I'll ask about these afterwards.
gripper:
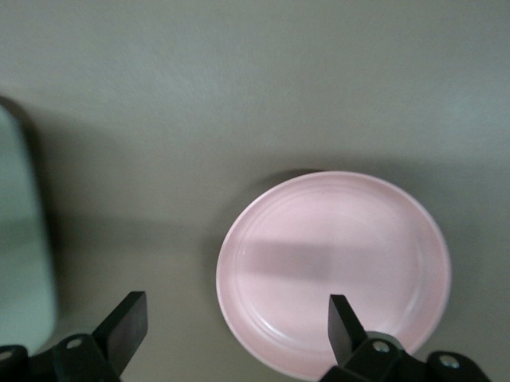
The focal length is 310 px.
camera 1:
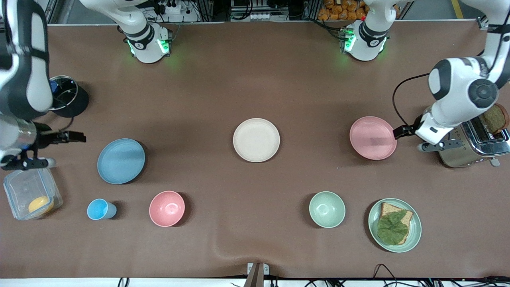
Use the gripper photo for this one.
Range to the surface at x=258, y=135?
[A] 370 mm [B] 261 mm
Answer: B
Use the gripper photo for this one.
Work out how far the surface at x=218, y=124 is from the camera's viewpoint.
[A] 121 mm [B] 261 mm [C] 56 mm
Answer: B
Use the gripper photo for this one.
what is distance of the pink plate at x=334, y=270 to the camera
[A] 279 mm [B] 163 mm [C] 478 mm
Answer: A
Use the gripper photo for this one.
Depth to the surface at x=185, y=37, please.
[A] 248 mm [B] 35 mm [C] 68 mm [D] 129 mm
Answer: A
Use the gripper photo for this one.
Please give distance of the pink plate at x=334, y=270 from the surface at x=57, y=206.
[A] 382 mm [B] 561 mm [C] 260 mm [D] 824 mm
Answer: C
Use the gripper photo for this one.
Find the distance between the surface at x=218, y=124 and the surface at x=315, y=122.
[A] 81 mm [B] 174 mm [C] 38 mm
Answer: A
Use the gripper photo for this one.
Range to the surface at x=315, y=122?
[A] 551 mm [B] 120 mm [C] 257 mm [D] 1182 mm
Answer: C
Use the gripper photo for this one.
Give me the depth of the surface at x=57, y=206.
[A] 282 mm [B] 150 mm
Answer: A
